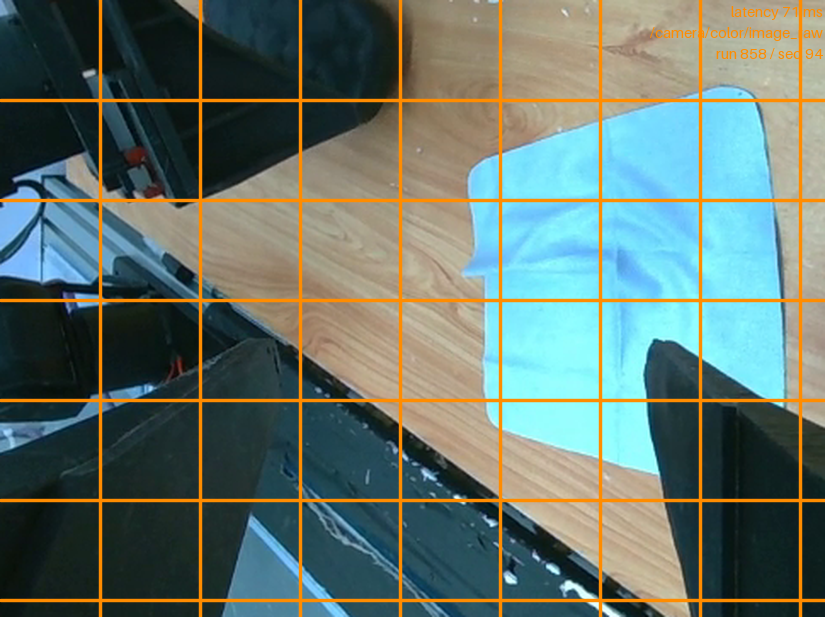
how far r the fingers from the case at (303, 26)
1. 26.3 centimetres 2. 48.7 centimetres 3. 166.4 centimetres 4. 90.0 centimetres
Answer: 1
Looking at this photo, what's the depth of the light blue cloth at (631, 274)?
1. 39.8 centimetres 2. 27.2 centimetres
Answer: 2
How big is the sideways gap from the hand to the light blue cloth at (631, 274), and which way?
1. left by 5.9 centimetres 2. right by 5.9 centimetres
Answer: 2
